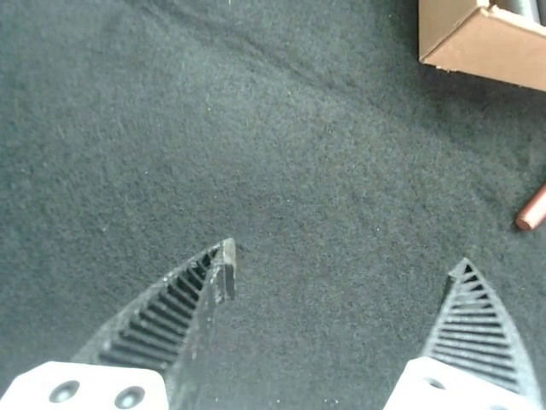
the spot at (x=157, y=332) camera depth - 9 centimeters
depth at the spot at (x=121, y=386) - 7 centimeters
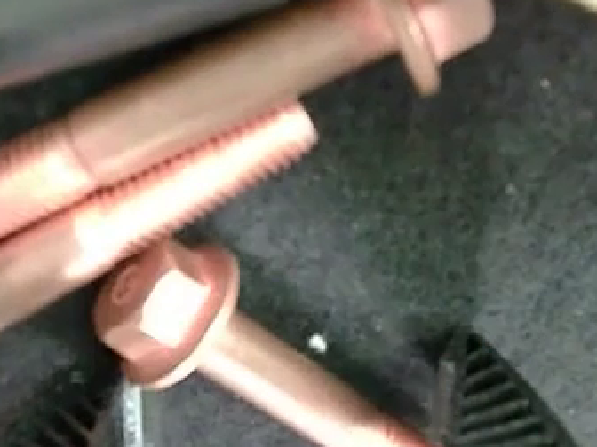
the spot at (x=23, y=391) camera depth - 12 centimeters
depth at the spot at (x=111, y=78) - 10 centimeters
